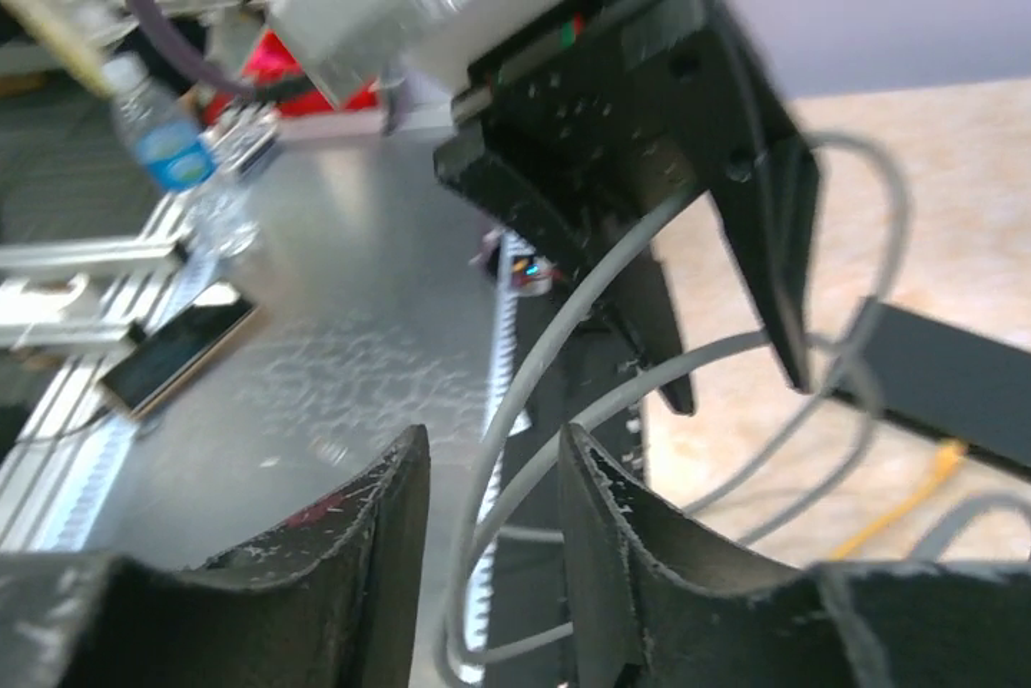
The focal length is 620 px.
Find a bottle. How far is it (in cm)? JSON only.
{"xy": [159, 132], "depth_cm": 59.8}
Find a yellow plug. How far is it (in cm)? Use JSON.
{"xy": [951, 452], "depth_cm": 45.8}
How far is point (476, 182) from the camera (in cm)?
17.4
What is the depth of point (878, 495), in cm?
45.8
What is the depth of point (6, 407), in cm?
63.4
